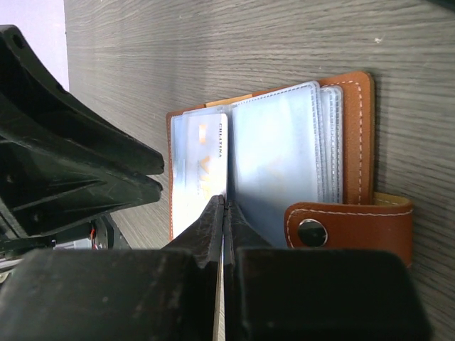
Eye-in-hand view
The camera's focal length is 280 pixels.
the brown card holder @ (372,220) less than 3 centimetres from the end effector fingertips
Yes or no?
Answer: No.
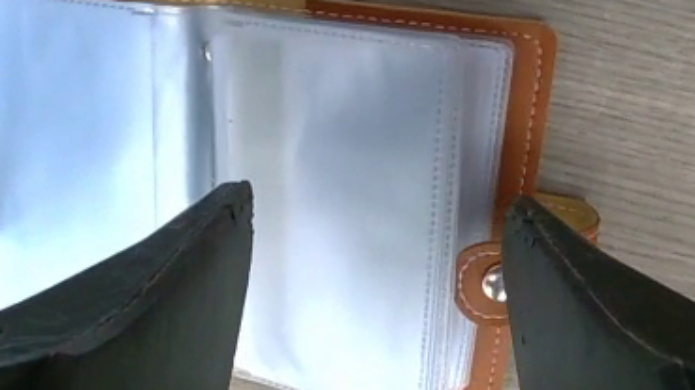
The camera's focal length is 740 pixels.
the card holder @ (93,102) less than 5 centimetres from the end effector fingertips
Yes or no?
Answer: No.
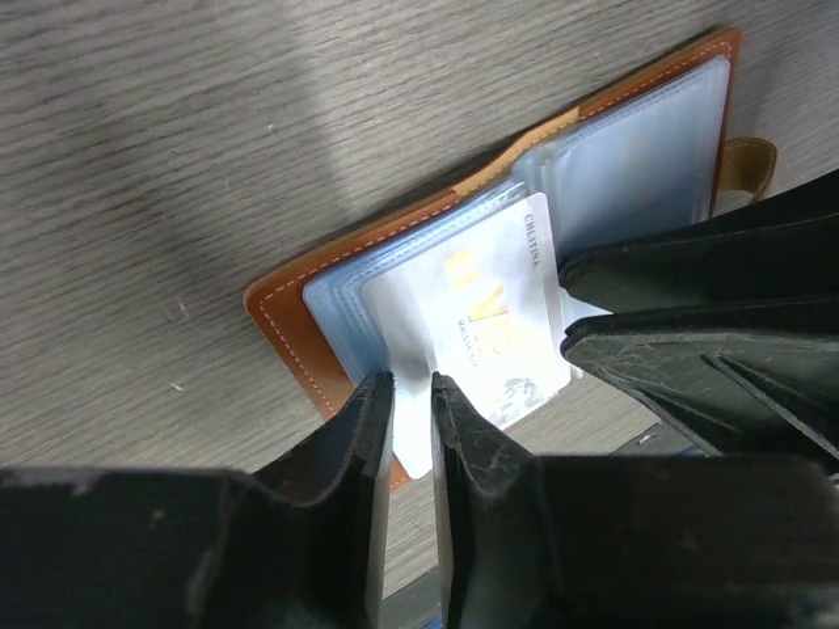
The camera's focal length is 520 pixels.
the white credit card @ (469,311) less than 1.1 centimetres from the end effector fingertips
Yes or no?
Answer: No.
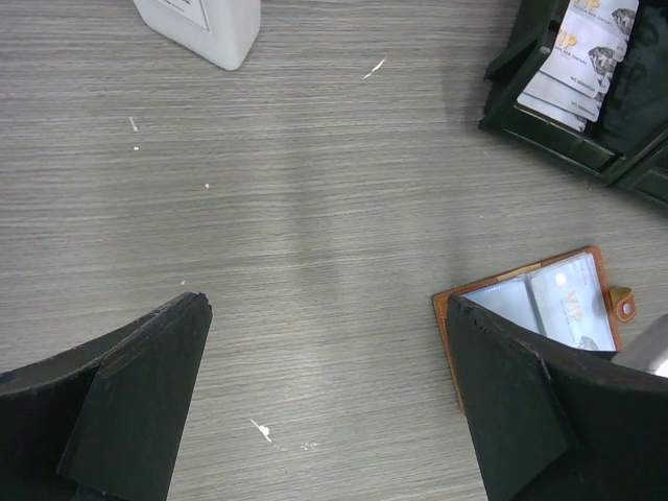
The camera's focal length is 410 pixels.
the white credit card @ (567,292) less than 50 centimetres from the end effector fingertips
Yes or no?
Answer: Yes.
